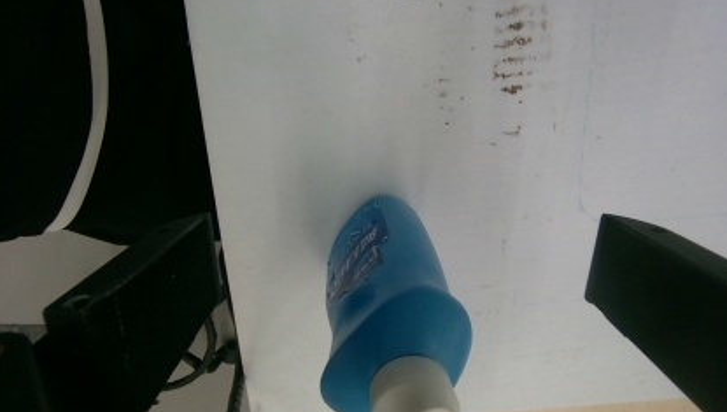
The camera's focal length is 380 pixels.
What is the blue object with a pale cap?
It is a plastic bottle.
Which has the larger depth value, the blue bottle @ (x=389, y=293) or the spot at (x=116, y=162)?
the spot at (x=116, y=162)
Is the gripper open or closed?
The gripper is open.
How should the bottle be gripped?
Grip it gently around its body, keeping it upright so it doesn't tip over.
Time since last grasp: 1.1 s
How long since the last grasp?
It has been 1.1 s since the last grasp.
